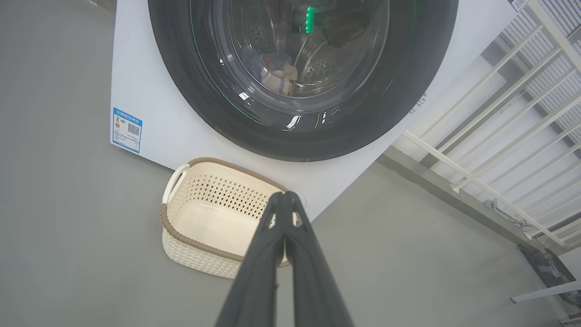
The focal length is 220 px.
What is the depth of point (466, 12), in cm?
32.7
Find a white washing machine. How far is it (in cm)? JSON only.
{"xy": [273, 105], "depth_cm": 45.6}
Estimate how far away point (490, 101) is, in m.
1.308
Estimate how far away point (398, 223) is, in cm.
100.0
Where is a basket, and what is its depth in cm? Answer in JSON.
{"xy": [214, 201], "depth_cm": 57.8}
